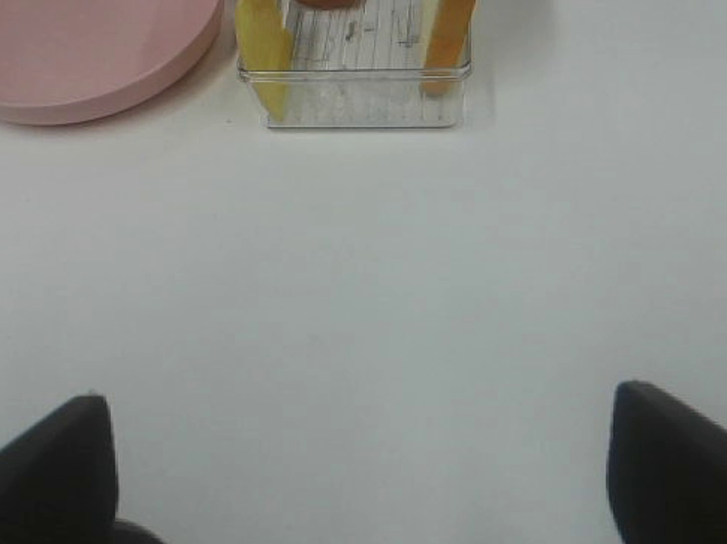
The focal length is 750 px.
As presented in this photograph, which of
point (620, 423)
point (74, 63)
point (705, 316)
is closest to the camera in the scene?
point (620, 423)

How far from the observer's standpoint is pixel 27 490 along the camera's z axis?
0.299 ft

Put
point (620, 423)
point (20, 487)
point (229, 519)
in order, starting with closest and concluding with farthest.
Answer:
1. point (20, 487)
2. point (620, 423)
3. point (229, 519)

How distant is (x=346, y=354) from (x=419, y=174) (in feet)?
0.395

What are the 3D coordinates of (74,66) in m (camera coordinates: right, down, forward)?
(-0.189, -0.134, 0.485)

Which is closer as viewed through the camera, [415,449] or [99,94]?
[415,449]

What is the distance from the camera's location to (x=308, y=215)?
1.357 feet

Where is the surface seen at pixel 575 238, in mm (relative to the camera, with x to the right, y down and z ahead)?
(111, -18, 393)

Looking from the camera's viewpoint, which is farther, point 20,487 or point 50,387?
point 50,387

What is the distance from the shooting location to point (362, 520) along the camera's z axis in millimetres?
323

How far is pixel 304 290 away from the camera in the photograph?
0.387 meters

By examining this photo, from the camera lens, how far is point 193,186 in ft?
1.418

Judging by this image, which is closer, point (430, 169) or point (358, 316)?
point (358, 316)

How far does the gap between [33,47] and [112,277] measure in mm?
201

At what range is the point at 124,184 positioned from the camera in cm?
43.6

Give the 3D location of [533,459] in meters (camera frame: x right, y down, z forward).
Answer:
(0.074, 0.082, 0.332)

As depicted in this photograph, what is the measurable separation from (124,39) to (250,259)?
7.97 inches

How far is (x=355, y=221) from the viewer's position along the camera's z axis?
16.10 inches

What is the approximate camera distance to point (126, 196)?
0.431 m

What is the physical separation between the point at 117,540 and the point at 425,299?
0.584ft

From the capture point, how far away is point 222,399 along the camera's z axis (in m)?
0.357

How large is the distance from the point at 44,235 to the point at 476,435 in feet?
0.855

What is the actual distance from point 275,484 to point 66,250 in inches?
7.17
